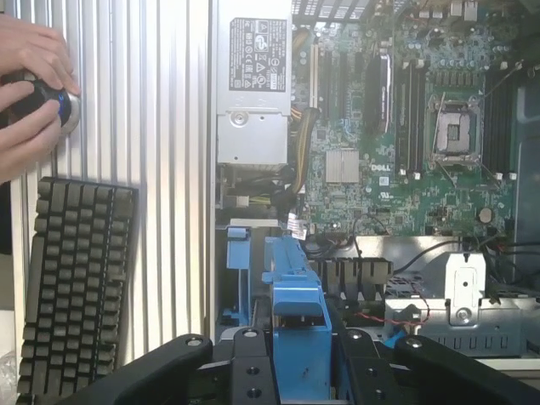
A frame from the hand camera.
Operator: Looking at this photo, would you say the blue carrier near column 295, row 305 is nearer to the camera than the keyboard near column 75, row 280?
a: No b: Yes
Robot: b
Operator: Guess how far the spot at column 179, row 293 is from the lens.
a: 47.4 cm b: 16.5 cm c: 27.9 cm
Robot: a
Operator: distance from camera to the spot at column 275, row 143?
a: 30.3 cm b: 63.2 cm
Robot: a
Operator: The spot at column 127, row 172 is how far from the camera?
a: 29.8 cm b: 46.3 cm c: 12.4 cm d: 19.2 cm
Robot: b
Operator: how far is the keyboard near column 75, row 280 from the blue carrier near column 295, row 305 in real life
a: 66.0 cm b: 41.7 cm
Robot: b
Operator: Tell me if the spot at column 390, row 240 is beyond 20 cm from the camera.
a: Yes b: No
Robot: a
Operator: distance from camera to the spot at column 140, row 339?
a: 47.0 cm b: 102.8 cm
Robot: a
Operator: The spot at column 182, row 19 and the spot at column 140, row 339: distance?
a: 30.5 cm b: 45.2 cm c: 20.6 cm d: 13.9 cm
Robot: b
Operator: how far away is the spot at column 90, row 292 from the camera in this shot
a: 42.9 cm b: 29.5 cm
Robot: a
